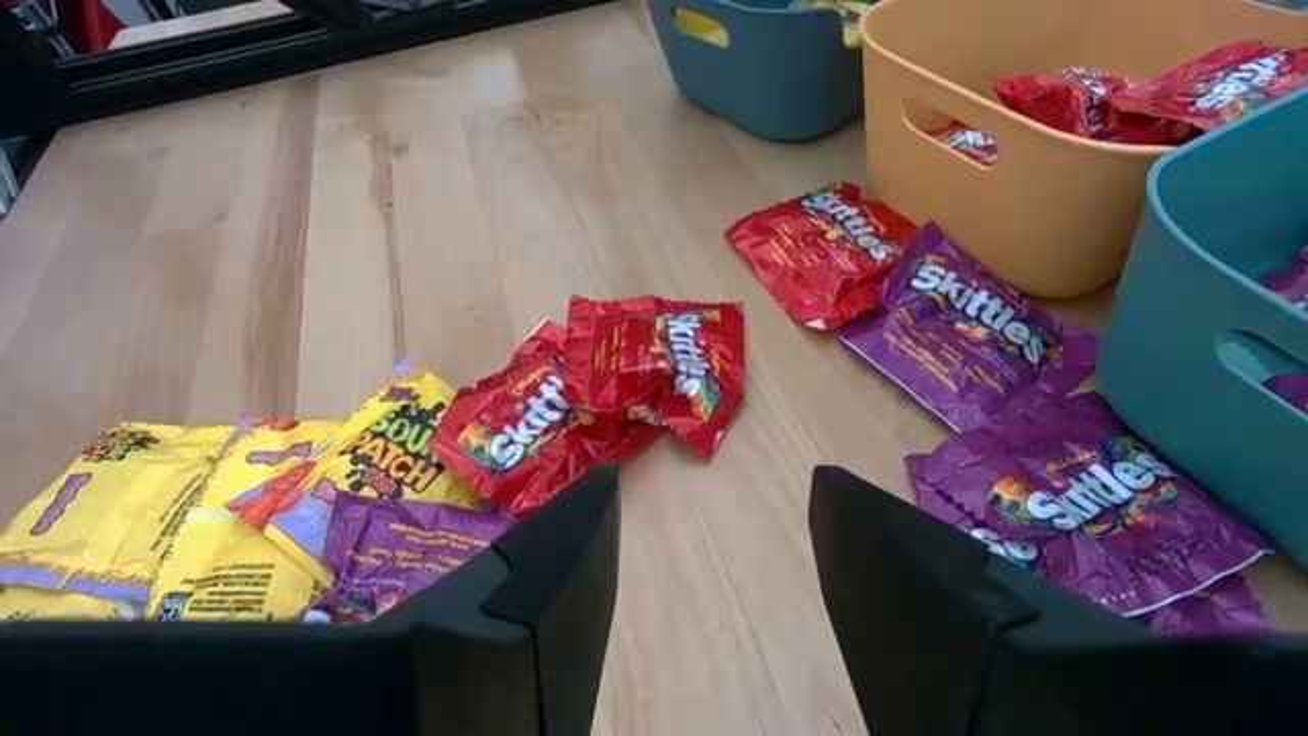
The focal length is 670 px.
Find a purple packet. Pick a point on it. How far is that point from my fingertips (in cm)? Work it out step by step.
Where the fingertips would meet: pixel (723, 486), depth ≈ 10.9 cm
Purple packet: pixel (965, 344), depth ≈ 24.6 cm
Forward = object depth − fingertip depth = 24.6 − 10.9 = 13.7 cm
Right of the fingertips ≈ 10.3 cm
Down from the fingertips ≈ -2.9 cm
Straight-line distance = √(forward² + right² + down²) = √(13.7² + 10.3² + (-2.9)²) = 17.4 cm
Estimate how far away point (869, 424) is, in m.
0.240
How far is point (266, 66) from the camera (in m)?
0.484
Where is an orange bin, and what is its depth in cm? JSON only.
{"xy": [1037, 211], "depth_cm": 23.7}
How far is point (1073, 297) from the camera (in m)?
0.266
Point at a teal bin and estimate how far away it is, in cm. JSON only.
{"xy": [1206, 336], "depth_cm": 17.7}
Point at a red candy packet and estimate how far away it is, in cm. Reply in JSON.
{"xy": [820, 244], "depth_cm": 29.2}
